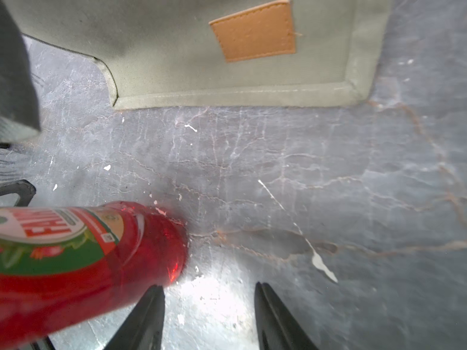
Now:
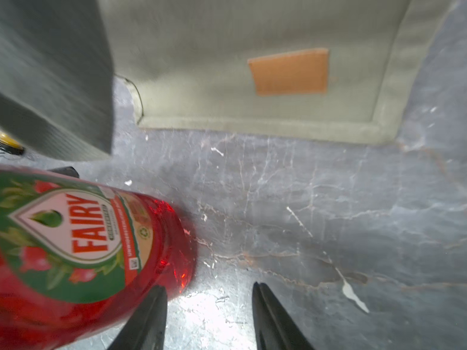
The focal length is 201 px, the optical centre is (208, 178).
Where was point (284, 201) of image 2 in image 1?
[256, 174]
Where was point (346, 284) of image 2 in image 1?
[315, 254]
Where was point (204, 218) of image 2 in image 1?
[179, 198]
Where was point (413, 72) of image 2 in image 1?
[384, 17]
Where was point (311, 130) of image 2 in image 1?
[282, 96]
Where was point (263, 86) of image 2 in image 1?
[230, 51]
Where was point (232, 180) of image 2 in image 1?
[206, 156]
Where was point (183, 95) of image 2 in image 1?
[153, 70]
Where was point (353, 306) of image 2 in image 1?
[322, 277]
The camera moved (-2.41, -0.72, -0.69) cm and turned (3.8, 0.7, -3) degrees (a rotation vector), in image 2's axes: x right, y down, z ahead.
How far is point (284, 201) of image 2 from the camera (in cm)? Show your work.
Match in image 1: (256, 174)
Lens distortion: small
Corrected for the turn = (256, 174) rotated by (-3.8, -0.7, 3) degrees = (253, 190)
Parallax in x = 253 - 284 = -31 px
Pixels from centre = 253 - 208 = 45 px
Depth = (focal length * move right - pixels from centre * move ahead) / parallax = (201 * (-2.41) - 45 * (-0.69)) / (-31) = (-484.41 - (-31.05)) / (-31) = -453.36 / (-31) = 14.6 cm
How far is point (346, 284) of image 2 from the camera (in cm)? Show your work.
Match in image 1: (315, 254)
Lens distortion: small, but non-square pixels can throw off triangulation
Depth ~ 11.7 cm
